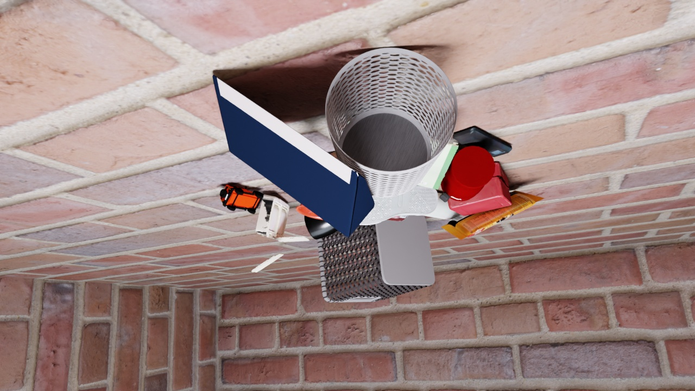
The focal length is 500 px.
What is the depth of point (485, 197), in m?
1.10
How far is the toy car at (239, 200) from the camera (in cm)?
112.5
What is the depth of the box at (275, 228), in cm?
121.1
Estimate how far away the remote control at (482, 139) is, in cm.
92.9
